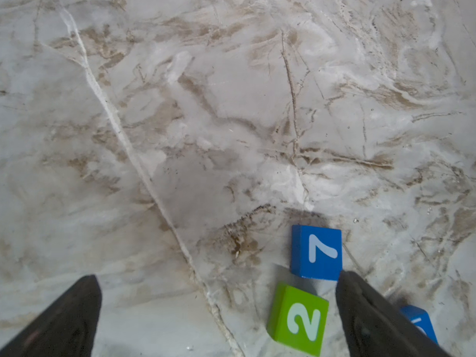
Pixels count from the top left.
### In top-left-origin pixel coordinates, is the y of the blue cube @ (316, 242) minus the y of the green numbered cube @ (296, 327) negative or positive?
negative

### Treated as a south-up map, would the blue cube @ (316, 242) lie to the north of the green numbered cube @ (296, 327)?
no

